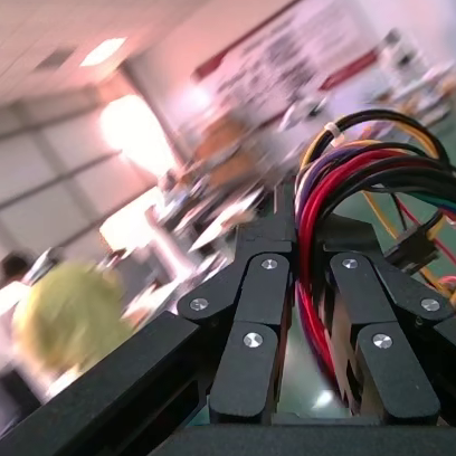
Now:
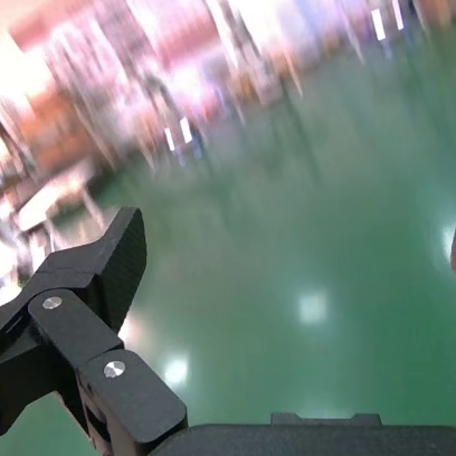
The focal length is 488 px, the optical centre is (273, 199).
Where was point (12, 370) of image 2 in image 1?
on the gripper
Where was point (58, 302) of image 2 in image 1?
on the gripper
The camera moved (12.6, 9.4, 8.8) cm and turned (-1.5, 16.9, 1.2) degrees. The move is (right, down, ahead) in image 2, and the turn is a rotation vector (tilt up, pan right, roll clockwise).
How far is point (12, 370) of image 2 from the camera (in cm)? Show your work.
Same point in image 1: it moves with the camera, so can't triangulate
Depth by eye: about 9.8 cm
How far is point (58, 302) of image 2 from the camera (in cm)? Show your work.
Same point in image 1: it moves with the camera, so can't triangulate
Depth by eye: about 10.6 cm
